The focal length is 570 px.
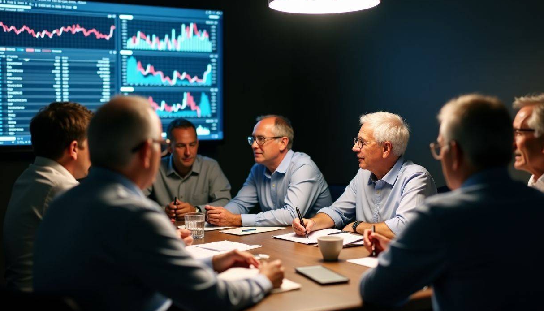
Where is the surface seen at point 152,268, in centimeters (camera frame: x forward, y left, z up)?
(152, 32, -30)

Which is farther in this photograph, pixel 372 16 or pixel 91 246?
pixel 372 16

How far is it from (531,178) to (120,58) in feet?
10.2

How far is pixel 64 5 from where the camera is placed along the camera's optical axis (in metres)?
4.19

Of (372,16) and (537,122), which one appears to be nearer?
(537,122)

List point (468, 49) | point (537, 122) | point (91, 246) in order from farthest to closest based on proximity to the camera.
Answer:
point (468, 49)
point (537, 122)
point (91, 246)

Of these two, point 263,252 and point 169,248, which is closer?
point 169,248

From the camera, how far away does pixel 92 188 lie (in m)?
1.61

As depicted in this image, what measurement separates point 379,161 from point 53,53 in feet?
8.34

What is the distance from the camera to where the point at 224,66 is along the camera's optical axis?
4.73 m

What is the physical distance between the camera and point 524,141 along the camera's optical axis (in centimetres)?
233

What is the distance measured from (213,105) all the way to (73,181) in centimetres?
249

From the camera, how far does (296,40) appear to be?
5.18 m

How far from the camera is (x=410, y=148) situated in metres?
3.95

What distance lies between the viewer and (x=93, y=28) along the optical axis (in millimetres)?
4289

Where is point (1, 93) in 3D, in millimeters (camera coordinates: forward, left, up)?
(4046, 1900, 432)

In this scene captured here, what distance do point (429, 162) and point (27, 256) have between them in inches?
100

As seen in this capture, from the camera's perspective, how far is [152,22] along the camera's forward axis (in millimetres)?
4491

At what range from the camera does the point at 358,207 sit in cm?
324

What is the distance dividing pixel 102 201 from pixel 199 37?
3259 mm

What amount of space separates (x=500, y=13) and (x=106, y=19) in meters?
2.78

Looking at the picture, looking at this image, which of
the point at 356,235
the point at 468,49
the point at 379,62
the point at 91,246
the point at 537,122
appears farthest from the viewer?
the point at 379,62

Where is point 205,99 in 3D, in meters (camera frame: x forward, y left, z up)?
(4.69, 0.55, 0.46)
